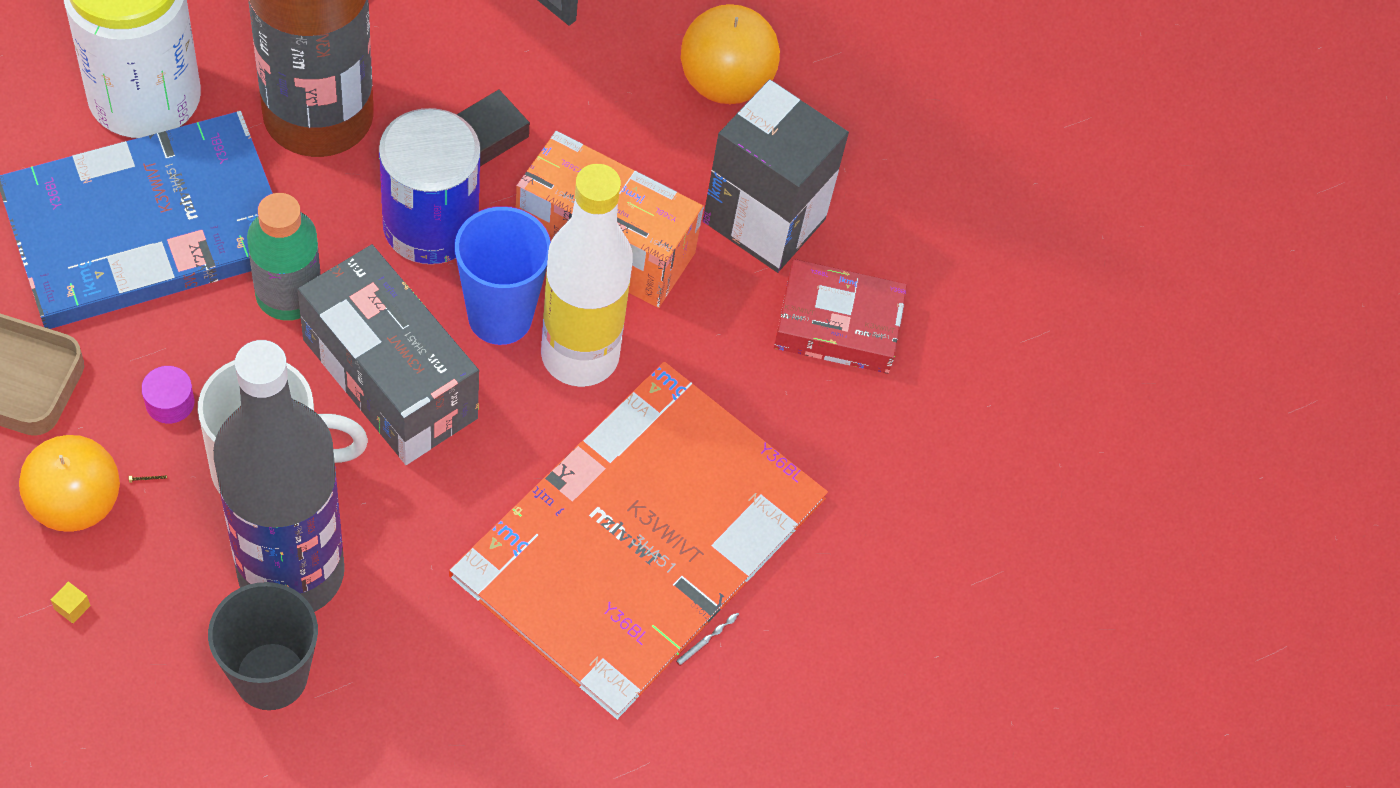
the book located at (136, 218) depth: 5.6 ft.
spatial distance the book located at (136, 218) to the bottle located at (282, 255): 0.5 ft.
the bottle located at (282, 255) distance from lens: 5.3 ft.
